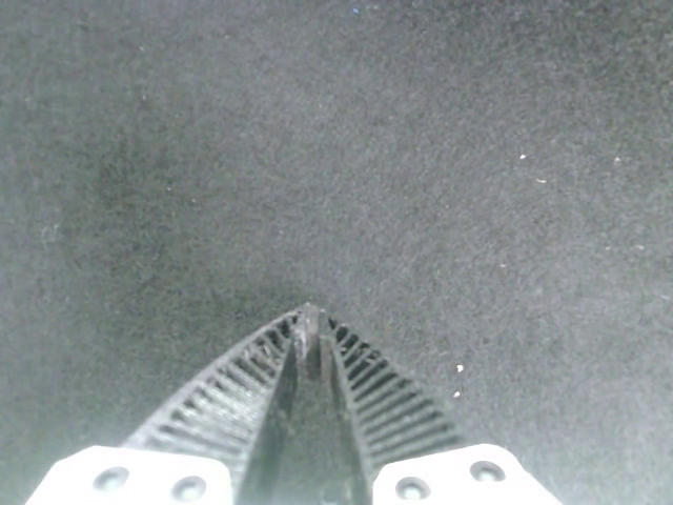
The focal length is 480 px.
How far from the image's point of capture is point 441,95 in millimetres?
149

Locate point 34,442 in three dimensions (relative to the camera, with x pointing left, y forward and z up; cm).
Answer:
(9.6, 15.5, -6.4)

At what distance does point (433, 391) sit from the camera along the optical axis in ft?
0.446

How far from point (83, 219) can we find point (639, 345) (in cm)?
17.5

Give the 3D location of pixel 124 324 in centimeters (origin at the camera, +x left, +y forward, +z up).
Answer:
(6.7, 15.6, -2.6)

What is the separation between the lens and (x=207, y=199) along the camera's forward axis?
6.19 inches

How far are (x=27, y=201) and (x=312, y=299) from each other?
0.109 meters

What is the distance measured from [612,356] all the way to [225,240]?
0.384 feet

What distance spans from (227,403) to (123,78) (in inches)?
5.14

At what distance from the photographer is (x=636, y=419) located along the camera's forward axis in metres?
0.126

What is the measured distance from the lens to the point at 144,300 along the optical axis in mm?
156

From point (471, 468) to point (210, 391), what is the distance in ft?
0.163

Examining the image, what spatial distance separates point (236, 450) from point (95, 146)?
0.423ft

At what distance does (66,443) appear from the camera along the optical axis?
0.502ft

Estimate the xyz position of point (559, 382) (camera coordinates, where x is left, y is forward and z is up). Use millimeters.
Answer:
(-62, 131, -37)

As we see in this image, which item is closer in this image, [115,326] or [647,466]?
[647,466]

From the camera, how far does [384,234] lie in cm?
14.5

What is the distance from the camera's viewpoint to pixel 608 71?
14.1 cm

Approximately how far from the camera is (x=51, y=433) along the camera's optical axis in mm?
154
